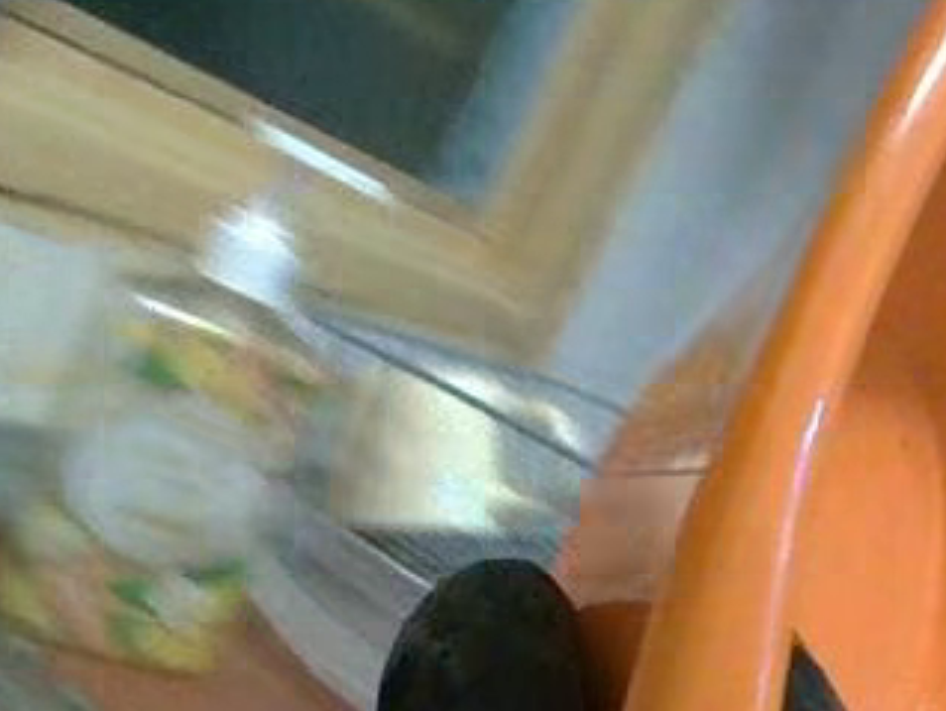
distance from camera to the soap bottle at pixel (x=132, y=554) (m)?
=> It's roughly 0.385 m from the lens.
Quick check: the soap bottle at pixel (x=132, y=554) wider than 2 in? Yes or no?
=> Yes.
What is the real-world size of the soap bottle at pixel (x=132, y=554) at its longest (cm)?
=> About 15.8 cm.
